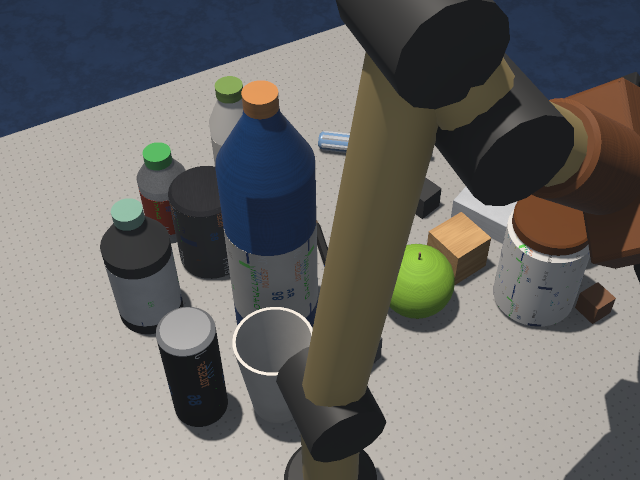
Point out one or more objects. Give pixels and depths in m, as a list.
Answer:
- bottle (140, 267): 0.878 m
- block (461, 245): 0.974 m

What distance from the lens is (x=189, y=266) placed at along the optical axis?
3.279ft

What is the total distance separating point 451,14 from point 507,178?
0.11 meters

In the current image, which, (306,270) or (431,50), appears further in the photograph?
(306,270)

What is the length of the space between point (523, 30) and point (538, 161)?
1928mm

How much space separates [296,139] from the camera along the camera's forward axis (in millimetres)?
773

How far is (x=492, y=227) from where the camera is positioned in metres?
1.03

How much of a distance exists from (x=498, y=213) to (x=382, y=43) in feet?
2.01

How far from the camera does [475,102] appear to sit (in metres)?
0.47

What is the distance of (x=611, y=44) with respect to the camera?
2275 mm

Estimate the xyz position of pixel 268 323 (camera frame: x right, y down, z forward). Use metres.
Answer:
(-0.049, 0.079, 0.863)

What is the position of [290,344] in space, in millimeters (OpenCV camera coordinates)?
(-29, 101, 880)

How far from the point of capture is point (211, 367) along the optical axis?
2.692 ft

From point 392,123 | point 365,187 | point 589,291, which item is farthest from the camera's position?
point 589,291

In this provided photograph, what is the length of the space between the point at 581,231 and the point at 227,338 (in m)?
0.38

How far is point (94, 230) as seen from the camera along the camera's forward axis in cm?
105.7

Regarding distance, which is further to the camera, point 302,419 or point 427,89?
point 302,419

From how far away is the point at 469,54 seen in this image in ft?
1.47
